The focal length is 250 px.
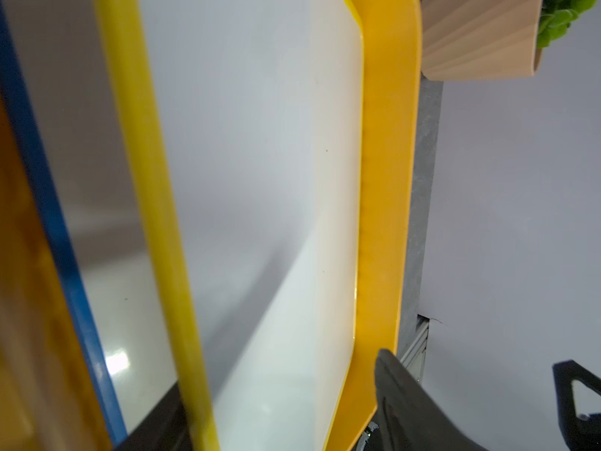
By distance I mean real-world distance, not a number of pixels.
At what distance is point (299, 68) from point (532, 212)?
534 millimetres

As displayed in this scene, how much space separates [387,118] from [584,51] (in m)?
0.426

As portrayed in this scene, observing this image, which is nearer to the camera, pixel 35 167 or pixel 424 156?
pixel 35 167

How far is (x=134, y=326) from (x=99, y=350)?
0.060 ft

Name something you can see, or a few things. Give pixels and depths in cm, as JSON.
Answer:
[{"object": "blue-edged whiteboard", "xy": [45, 195], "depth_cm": 10.7}]

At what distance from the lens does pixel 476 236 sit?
0.524m

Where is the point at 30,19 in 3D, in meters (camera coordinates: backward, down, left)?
(-0.093, -0.075, 0.105)

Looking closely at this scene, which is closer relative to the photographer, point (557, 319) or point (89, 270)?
point (89, 270)

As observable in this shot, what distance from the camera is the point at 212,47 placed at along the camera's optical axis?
6.9cm

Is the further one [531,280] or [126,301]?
[531,280]

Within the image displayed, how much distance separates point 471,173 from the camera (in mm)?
499

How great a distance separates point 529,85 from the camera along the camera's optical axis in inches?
16.63

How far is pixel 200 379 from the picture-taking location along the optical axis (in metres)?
0.068

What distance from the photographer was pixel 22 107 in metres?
0.097

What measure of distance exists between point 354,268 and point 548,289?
1.538 feet

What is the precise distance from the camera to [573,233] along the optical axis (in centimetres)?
43.7

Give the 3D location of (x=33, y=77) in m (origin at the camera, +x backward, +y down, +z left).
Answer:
(-0.097, -0.056, 0.108)

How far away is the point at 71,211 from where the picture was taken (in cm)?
11.4
